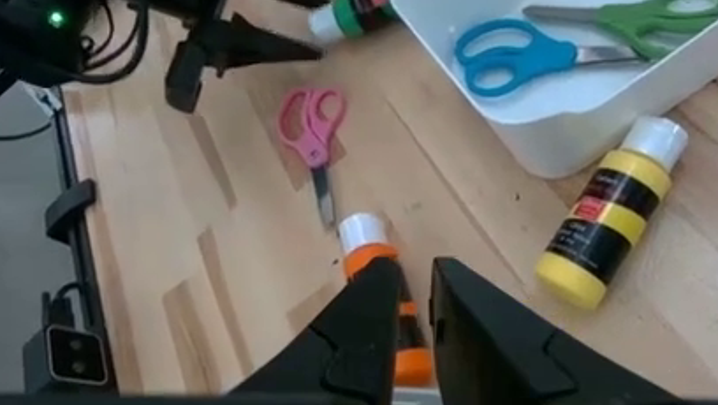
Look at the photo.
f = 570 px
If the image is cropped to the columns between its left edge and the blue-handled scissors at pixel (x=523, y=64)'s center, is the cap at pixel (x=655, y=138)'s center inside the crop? no
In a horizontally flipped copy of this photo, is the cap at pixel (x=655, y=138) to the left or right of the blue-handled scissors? left
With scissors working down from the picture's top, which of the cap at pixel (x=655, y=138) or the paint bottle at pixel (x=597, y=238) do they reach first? the cap
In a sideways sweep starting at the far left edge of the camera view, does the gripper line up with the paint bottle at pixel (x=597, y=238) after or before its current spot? after
